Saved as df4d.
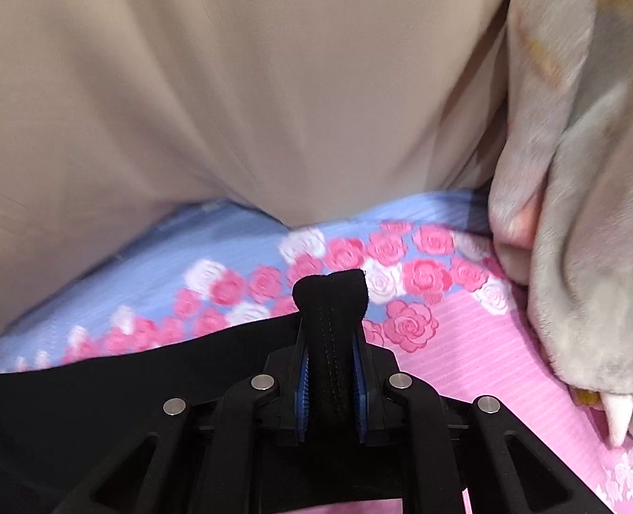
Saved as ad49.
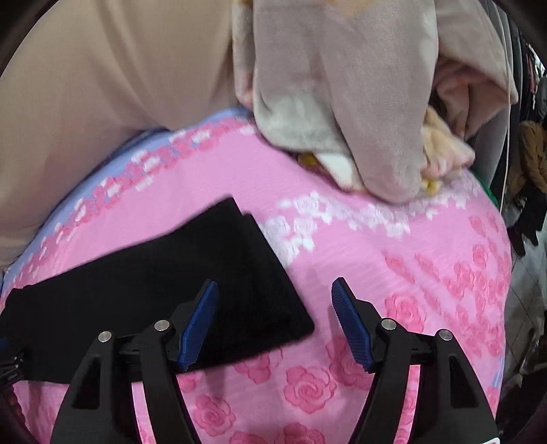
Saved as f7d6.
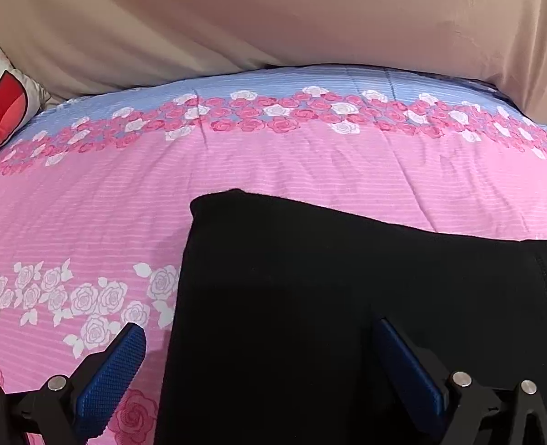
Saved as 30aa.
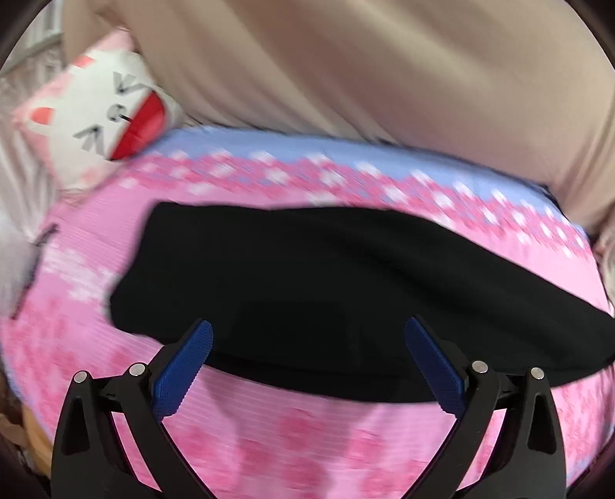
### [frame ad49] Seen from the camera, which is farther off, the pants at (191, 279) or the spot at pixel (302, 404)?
The pants at (191, 279), I'd say.

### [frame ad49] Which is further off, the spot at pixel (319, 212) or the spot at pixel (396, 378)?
The spot at pixel (319, 212).

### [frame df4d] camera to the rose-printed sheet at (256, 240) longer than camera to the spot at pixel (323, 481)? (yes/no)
yes

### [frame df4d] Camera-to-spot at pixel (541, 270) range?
I'd estimate 13.8 centimetres.

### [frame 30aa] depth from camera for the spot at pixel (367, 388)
That's 17.8 centimetres.

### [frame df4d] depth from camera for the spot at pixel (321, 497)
The spot at pixel (321, 497) sits about 10.8 centimetres away.

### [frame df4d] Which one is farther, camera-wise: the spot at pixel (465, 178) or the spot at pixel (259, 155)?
Looks like the spot at pixel (465, 178).

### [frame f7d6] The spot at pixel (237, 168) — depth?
I'd say 25.0 centimetres.

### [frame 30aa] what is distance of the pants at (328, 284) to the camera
Close to 23.8 centimetres.

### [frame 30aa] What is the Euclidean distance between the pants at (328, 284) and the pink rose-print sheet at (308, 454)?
About 16.6 centimetres, straight-line.

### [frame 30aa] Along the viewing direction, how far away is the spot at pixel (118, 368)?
Around 16.9 centimetres.

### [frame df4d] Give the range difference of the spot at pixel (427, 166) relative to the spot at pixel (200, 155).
It's 4.1 centimetres deeper.

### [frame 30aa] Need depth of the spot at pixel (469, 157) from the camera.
Its depth is about 37.4 centimetres.

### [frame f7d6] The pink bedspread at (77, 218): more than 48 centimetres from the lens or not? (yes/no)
no

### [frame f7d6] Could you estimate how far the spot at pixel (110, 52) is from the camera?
About 35.5 centimetres.

